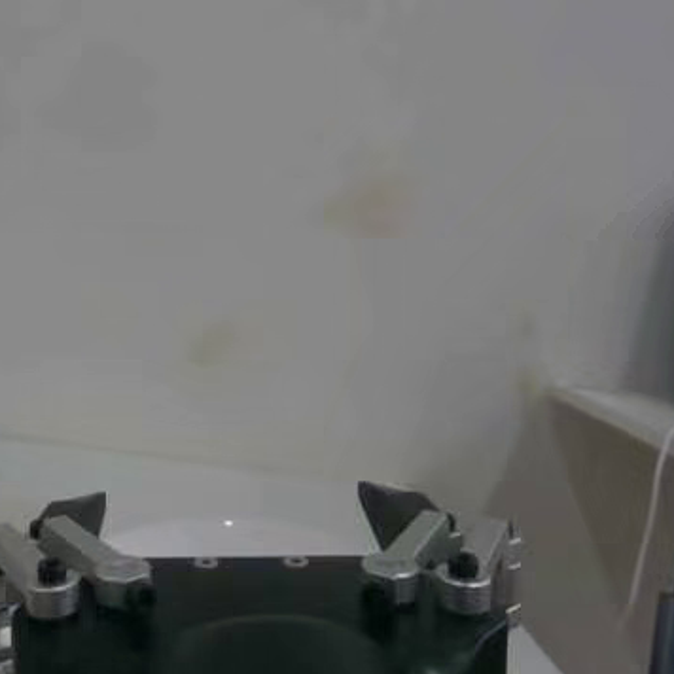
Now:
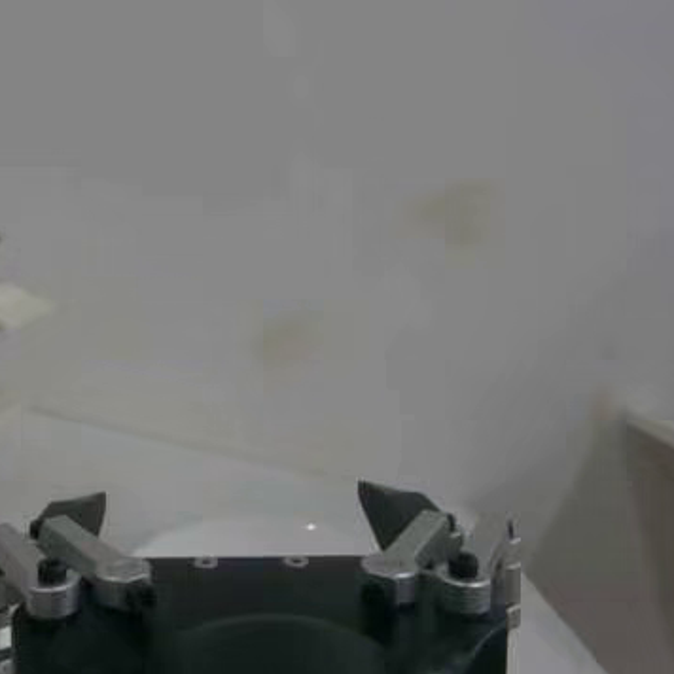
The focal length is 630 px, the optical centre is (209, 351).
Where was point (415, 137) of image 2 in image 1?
[326, 140]
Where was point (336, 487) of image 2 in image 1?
[282, 481]
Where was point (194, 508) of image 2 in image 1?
[139, 515]
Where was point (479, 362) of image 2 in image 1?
[408, 350]
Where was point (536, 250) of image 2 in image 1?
[451, 239]
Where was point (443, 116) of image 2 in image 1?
[351, 118]
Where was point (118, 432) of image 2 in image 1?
[68, 447]
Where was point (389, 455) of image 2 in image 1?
[331, 446]
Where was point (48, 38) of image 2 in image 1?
out of view
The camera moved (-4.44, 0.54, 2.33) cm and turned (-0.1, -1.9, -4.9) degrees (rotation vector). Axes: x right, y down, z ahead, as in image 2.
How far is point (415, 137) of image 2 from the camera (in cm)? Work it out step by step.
In image 1: (326, 140)
Lens distortion: small
With the camera's turn undone = (326, 140) rotated by (0.1, 1.9, 4.9) degrees = (366, 149)
Parallax in x = 366 - 415 = -49 px
Pixels from centre = 366 - 209 = 157 px
Depth = (focal length · move right - pixels from centre · move ahead) / parallax = (630 · (-4.44) - 157 · 2.33) / (-49) = (-2797.2 - 365.81) / (-49) = -3163.01 / (-49) = 64.6 cm
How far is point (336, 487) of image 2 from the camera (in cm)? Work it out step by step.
In image 1: (282, 481)
Lens distortion: small
With the camera's turn undone = (282, 481) rotated by (0.1, 1.9, 4.9) degrees = (292, 487)
Parallax in x = 292 - 336 = -44 px
Pixels from centre = 292 - 209 = 83 px
Depth = (focal length · move right - pixels from centre · move ahead) / parallax = (630 · (-4.44) - 83 · 2.33) / (-44) = (-2797.2 - 193.39) / (-44) = -2990.59 / (-44) = 68.0 cm
